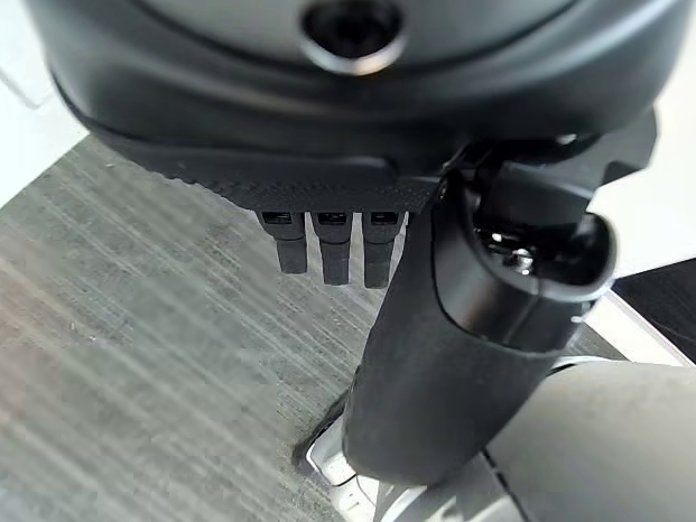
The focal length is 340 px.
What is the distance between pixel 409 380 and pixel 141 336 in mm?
527

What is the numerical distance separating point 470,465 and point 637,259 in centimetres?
55.6

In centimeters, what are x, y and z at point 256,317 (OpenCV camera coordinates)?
(-14.2, 8.8, 53.6)

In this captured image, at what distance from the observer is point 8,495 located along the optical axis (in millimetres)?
421

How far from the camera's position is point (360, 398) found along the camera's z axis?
0.095m

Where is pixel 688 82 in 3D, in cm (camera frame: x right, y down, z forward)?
(32.3, -17.0, 30.8)

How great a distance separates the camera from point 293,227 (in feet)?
0.450

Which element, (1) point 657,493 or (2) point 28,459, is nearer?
(1) point 657,493

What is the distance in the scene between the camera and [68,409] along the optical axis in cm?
45.9

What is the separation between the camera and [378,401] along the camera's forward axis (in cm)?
8.7

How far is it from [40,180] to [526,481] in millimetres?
705

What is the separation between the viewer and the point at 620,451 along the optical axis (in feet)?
0.233

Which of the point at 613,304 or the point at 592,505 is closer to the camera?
the point at 592,505

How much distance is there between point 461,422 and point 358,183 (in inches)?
2.34

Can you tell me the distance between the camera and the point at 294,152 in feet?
0.185

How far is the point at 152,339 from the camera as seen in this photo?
19.69 inches

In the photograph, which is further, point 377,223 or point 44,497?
point 44,497

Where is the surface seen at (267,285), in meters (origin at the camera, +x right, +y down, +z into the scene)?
(-0.130, 0.040, 0.559)

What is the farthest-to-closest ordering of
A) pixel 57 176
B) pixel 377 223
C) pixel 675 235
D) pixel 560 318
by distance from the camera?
pixel 57 176, pixel 675 235, pixel 377 223, pixel 560 318

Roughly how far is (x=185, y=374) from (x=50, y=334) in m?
0.182

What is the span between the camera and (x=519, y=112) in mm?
47

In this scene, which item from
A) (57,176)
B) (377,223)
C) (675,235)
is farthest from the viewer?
(57,176)
